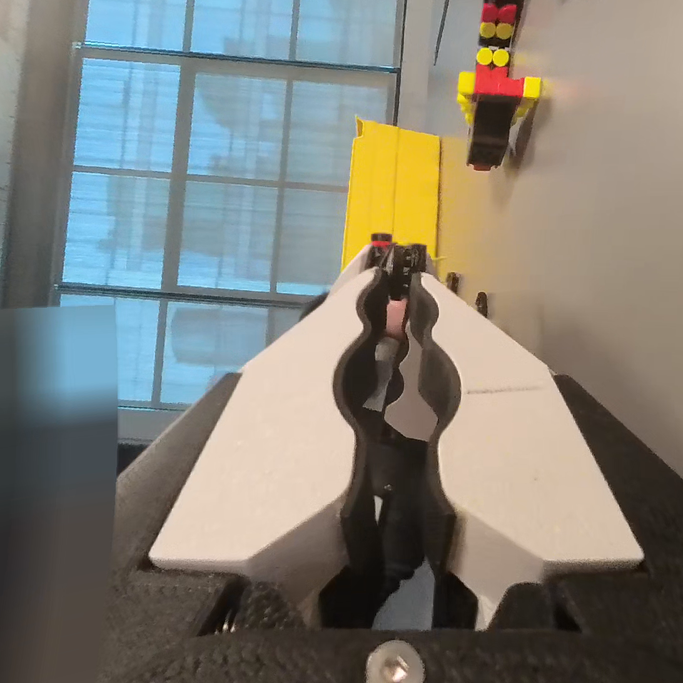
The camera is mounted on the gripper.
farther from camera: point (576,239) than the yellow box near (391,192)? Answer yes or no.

No.

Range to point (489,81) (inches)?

7.4 inches.

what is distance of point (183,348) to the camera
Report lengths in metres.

3.318 metres.

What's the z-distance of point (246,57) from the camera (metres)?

3.261 metres.

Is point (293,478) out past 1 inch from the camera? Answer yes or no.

Yes.

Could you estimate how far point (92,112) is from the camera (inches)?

132.2 inches.

